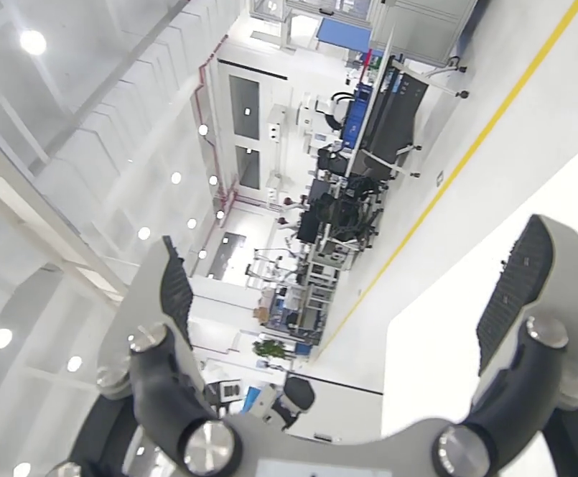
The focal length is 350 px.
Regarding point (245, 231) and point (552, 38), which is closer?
point (552, 38)

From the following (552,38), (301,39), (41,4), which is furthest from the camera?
(301,39)

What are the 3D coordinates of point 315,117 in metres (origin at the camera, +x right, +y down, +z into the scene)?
(0.387, -1.548, 4.277)

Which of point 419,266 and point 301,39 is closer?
point 419,266

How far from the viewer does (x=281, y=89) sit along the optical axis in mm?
5253

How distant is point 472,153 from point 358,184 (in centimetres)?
254.8

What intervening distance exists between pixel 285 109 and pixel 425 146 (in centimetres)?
259.5

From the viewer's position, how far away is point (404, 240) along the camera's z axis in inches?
137.92

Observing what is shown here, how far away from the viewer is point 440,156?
9.702 feet

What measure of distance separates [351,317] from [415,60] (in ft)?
10.39

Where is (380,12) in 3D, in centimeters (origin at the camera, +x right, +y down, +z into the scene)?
(80.8, -195.5, 275.7)

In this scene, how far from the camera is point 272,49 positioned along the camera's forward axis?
5.02 metres

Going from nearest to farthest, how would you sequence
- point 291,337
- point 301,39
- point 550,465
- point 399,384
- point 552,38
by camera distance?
point 550,465
point 399,384
point 552,38
point 301,39
point 291,337

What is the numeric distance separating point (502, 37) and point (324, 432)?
284.7 cm

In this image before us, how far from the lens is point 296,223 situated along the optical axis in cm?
575.5

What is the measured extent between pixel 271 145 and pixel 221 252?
1.97 meters

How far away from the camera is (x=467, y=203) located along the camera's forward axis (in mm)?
2185

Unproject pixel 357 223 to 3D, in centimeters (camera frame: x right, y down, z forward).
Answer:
(105.6, -23.1, 493.6)

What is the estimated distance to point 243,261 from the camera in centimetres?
591.0

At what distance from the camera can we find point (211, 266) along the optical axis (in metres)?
6.09

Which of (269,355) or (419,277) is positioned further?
(269,355)

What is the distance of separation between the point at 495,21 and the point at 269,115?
3.63m

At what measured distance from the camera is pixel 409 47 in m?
2.92
